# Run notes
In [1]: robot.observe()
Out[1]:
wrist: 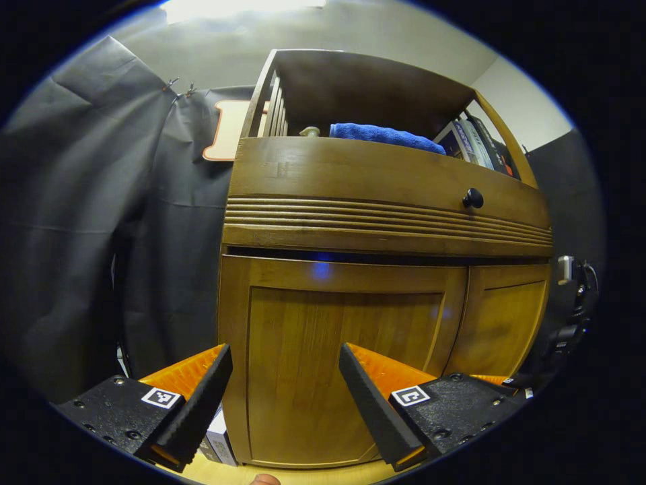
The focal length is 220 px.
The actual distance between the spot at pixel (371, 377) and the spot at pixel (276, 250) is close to 14.3 centimetres.
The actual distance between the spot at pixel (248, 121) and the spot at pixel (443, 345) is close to 41.3 centimetres.
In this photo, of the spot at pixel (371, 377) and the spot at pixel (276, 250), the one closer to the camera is the spot at pixel (371, 377).
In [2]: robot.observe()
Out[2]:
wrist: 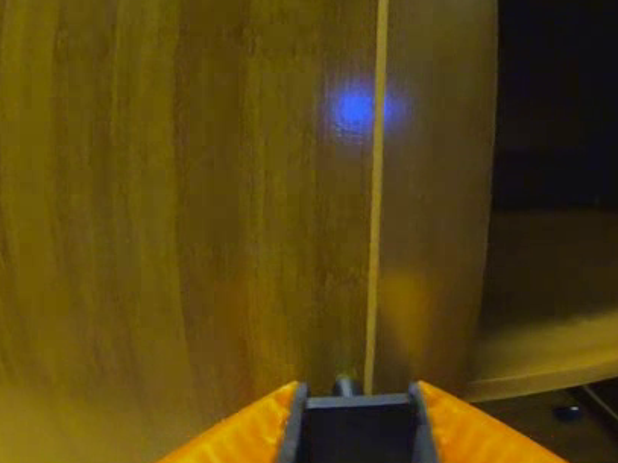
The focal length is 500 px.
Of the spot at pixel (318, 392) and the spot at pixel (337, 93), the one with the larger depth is the spot at pixel (318, 392).
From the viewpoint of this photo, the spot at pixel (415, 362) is 15.0 centimetres away.
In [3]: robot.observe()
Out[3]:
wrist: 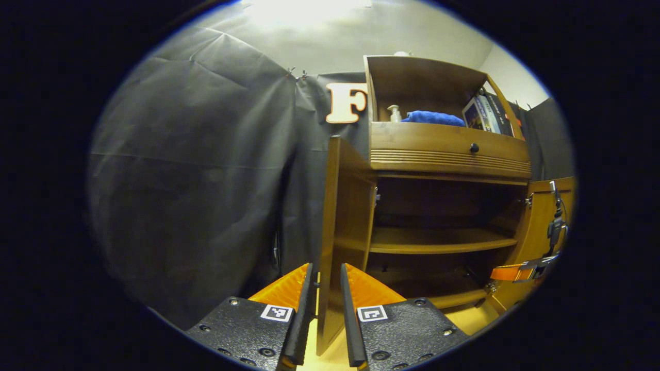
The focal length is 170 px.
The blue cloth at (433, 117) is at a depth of 35.8 centimetres.
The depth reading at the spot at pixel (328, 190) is 14.4 centimetres.
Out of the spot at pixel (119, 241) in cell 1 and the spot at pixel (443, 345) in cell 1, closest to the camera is the spot at pixel (443, 345) in cell 1.
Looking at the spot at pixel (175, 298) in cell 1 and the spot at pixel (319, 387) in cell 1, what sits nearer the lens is the spot at pixel (319, 387) in cell 1.
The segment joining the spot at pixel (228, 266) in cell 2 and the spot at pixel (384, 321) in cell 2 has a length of 5.0 centimetres.
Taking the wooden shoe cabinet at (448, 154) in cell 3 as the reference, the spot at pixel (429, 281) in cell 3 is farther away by 22.7 centimetres.
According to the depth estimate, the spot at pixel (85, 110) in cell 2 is 12.2 centimetres from the camera.
